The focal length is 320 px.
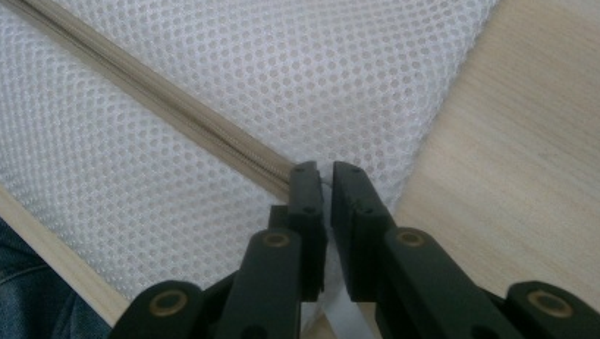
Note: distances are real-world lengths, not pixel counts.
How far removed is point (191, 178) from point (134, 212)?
0.032m

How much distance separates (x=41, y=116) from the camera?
12.9cm

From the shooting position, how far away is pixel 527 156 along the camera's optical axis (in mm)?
108

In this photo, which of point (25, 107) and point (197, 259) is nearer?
point (197, 259)

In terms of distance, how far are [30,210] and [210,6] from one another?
0.112 metres

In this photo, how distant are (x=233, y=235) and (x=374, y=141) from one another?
52 mm

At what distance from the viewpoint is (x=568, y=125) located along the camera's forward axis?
0.351 feet

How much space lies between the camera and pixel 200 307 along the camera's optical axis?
53 mm

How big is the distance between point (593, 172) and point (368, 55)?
8.3 cm

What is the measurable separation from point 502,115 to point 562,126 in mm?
19

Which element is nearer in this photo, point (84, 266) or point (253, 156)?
point (253, 156)

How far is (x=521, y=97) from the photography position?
4.33 inches

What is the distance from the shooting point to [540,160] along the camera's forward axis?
107 mm

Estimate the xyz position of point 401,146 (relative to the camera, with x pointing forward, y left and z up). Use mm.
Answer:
(111, -35, 8)

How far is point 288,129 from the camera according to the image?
0.101 m

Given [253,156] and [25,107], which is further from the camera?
[25,107]

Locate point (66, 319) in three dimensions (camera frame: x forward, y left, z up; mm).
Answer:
(206, 153, -98)

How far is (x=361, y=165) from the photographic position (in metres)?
0.098

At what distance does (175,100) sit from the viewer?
0.125m

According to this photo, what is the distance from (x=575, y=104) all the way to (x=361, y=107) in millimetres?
74

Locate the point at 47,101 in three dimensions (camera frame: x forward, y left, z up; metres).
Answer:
(0.129, 0.105, 0.028)
